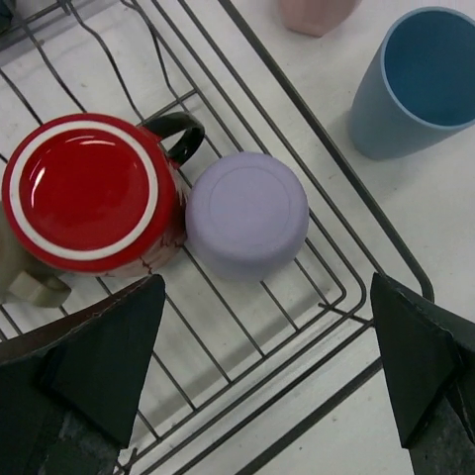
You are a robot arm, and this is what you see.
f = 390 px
1. If the photo is flipped horizontally, on which side of the olive-green mug @ (0, 272) would the lavender tumbler appear: left or right?
(a) left
(b) right
(a) left
2. After exchanging the positions of the light blue cup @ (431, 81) and the red mug @ (95, 198), would the camera see the red mug @ (95, 198) as the more distant of the two?
(a) yes
(b) no
(a) yes
3. Suppose a hand passes sideways just in front of the lens, blocking the light blue cup later than the lavender tumbler. From which side, left or right, did it enter?
(a) right
(b) left
(b) left
4. Moving at the same steady speed straight from the camera, which could the gripper reach first, the light blue cup or the lavender tumbler?
(a) the light blue cup
(b) the lavender tumbler
(b) the lavender tumbler
5. If a visual-servo error is the red mug @ (95, 198)'s pixel position minus the light blue cup's, does the x part of that error point left or right?
(a) right
(b) left
(b) left
6. Sliding the camera sideways to get the red mug @ (95, 198) out of the shot quickest, which way should it move, right or left?
(a) left
(b) right
(b) right
